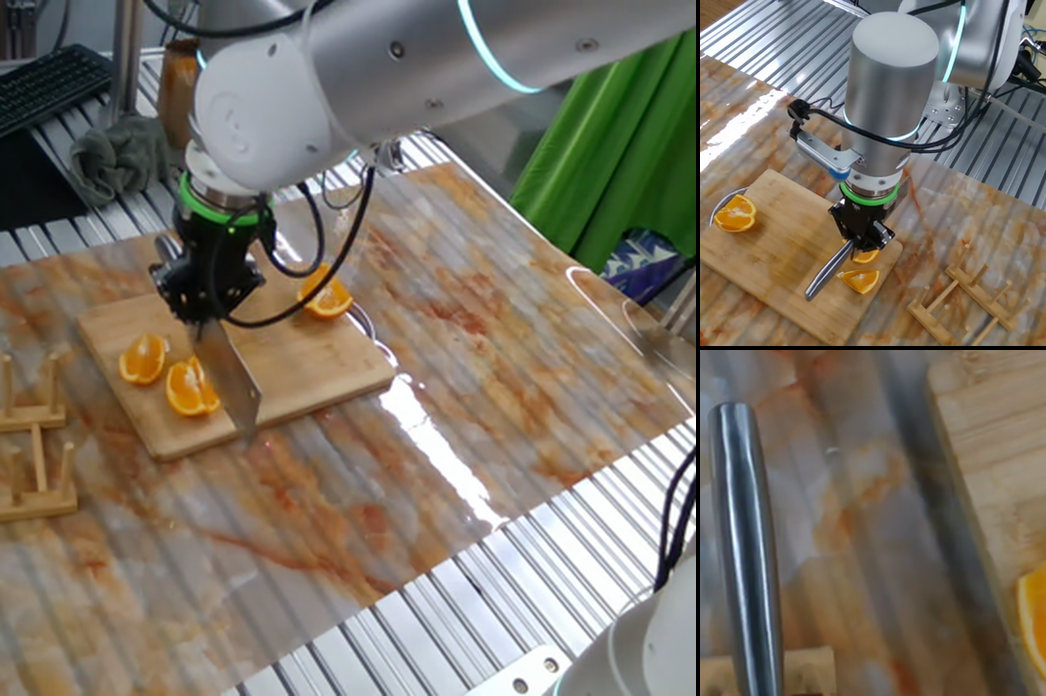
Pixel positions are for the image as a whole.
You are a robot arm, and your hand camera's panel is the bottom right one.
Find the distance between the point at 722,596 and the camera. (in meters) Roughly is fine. I'd estimate 0.35 meters.
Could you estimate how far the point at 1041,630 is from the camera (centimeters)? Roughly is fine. Somewhere near 33 centimeters.
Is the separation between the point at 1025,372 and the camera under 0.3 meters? no
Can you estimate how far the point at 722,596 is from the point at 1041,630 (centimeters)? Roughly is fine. approx 15 centimeters
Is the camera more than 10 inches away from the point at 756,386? yes
